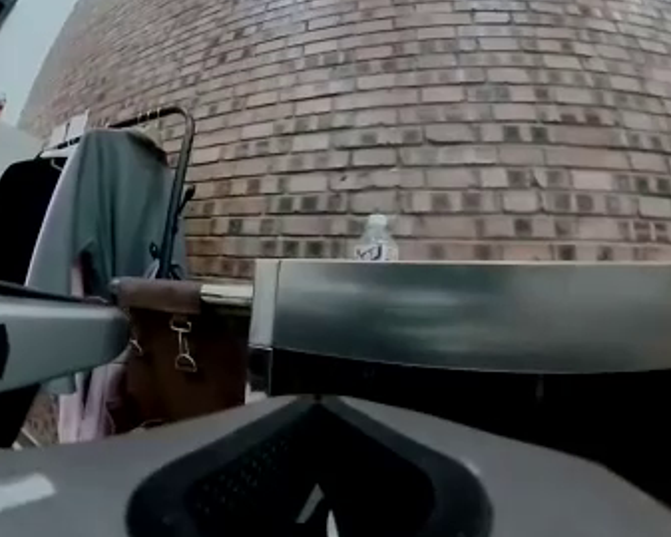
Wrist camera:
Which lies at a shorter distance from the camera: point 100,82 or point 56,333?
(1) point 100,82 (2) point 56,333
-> (2) point 56,333
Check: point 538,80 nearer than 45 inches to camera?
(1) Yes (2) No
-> (1) Yes
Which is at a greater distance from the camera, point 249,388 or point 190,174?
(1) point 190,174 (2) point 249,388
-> (1) point 190,174
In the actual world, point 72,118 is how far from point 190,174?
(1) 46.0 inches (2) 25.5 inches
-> (1) 46.0 inches
